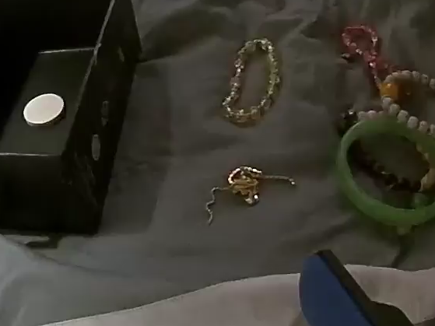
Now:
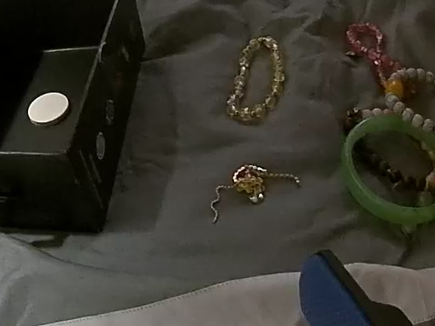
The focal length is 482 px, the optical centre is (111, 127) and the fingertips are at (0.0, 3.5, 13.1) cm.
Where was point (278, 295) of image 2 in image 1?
[271, 297]
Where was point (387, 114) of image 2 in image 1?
[381, 116]
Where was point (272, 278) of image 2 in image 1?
[265, 279]
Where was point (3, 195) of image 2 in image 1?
out of view
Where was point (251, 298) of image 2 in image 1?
[244, 300]
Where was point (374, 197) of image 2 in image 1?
[368, 199]
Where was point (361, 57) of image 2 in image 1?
[356, 59]
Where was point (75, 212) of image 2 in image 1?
[68, 213]
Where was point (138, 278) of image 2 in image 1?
[132, 279]
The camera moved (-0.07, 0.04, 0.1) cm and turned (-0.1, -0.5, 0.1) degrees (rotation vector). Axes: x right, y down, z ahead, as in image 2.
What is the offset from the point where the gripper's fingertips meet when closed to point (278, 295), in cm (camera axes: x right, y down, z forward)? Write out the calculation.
In image 1: (271, 297)
Lens distortion: too large to triangulate
Estimated depth ~ 17.9 cm
Right of the camera ~ 6.8 cm
Down from the camera ~ 6.8 cm
From the fingertips = (right, down, depth) - fingertips = (6.8, 6.8, 17.9) - (0.0, 3.5, 13.1) = (6.8, 3.3, 4.8) cm
Would the fingertips close on that exact spot? no
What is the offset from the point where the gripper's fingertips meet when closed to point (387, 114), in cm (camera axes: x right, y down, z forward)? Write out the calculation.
In image 1: (381, 116)
Lens distortion: too large to triangulate
Estimated depth ~ 26.0 cm
Right of the camera ~ 16.9 cm
Down from the camera ~ -0.8 cm
From the fingertips = (right, down, depth) - fingertips = (16.9, -0.8, 26.0) - (0.0, 3.5, 13.1) = (16.9, -4.3, 12.9) cm
Would the fingertips close on that exact spot? no
